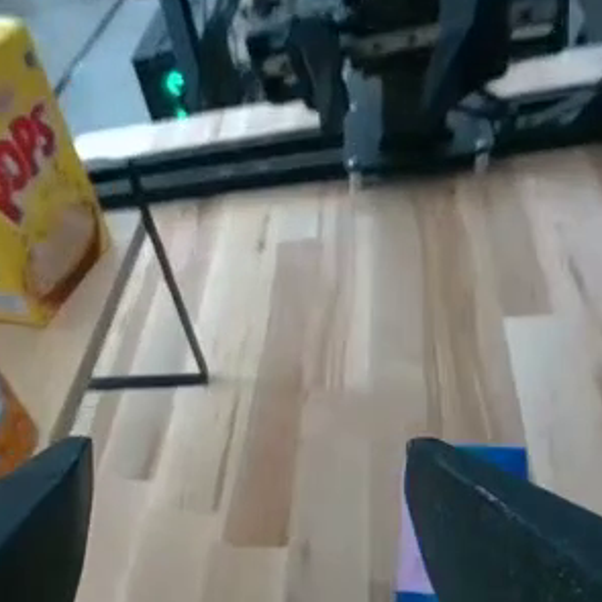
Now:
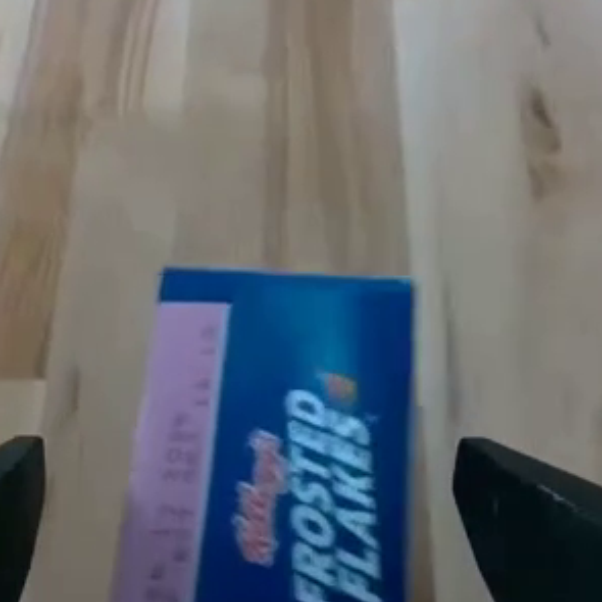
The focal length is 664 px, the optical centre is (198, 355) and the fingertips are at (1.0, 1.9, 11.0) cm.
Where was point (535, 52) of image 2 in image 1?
out of view
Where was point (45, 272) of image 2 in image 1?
[284, 480]
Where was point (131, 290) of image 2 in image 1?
[342, 494]
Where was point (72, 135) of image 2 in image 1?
[297, 399]
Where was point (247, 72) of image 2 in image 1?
[411, 361]
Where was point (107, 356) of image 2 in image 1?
[328, 535]
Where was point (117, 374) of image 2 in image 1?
[336, 547]
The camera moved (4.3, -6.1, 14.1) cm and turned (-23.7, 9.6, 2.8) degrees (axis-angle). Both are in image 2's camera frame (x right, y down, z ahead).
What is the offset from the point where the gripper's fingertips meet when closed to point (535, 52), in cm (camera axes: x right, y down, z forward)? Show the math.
In image 1: out of view, so can't triangulate
Depth by eye ~ 26.2 cm
Right of the camera ~ 13.5 cm
Down from the camera ~ -12.1 cm
From the fingertips = (right, down, depth) - fingertips = (13.5, -12.1, 26.2) - (1.0, 1.9, 11.0) = (12.5, -14.0, 15.2) cm
Between the fingers? no
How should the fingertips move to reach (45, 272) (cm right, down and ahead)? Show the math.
In image 1: (284, 480)
Lens distortion: small
Corrected for the turn = (284, 480) rotated by (23.7, -9.6, -2.8) degrees = (170, 199)
Disparity in x = 170 - 45 = 125 px
Pixels from centre = 170 - 198 = -28 px
Depth = (focal length * move right - pixels from centre * move ahead) / disparity = (664 * 4.3 - (-28) * 14.1) / 125 = (2855.2 - (-394.8)) / 125 = 3250 / 125 = 26.0 cm
Right of the camera = (x - centre x) * depth / focal length = (45 - 198) * 26.0 / 664 = -6.0 cm
Down from the camera = (y - centre y) * depth / focal length = (272 - 355) * 26.0 / 664 = -3.2 cm
From the fingertips = (right, down, depth) - fingertips = (-6.0, -3.2, 26.0) - (1.0, 1.9, 11.0) = (-7.0, -5.1, 15.0) cm
Between the fingers? no
